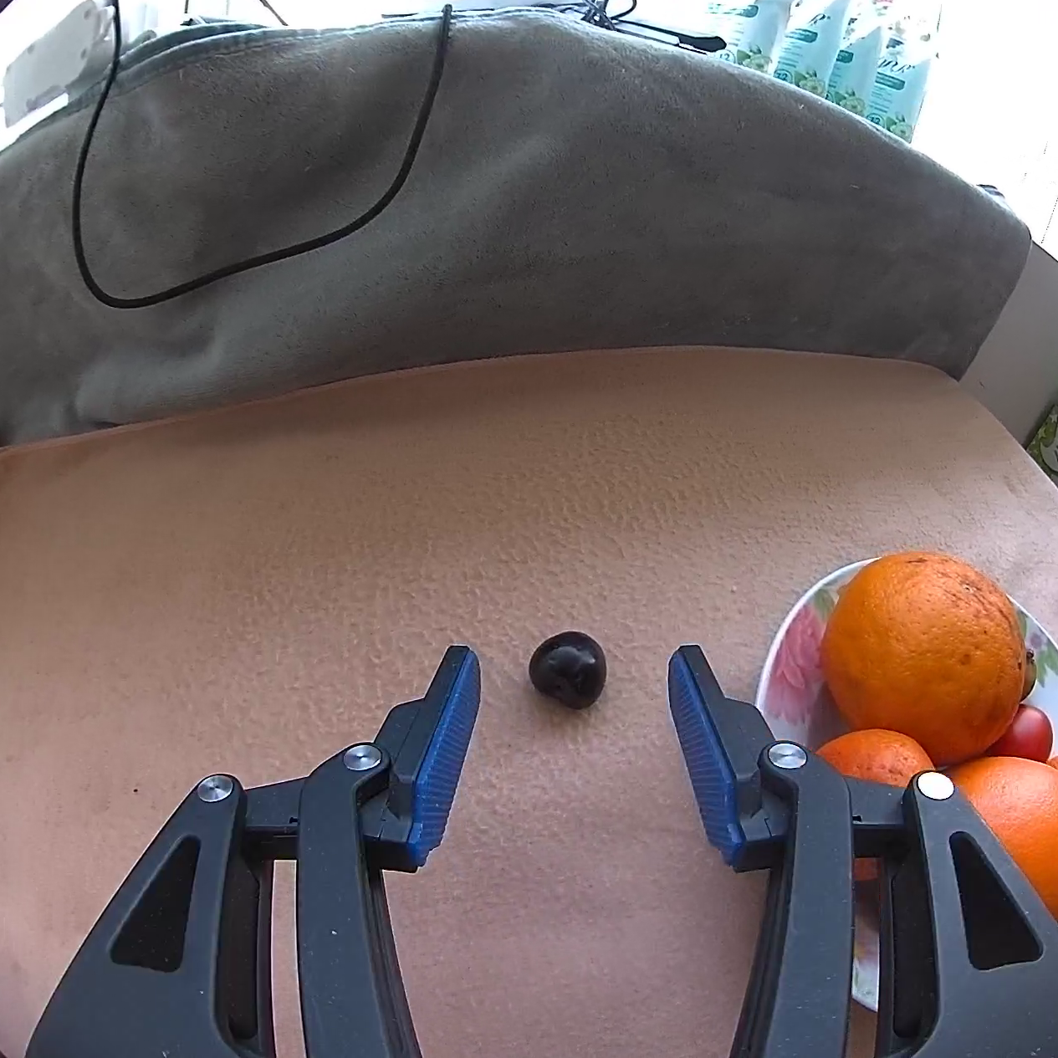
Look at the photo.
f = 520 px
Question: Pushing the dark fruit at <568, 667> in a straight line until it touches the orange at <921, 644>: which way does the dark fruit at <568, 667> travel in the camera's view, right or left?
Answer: Right.

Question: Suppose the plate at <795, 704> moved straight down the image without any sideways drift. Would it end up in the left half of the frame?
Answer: No.

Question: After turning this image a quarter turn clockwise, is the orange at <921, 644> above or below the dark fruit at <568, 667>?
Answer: Below.

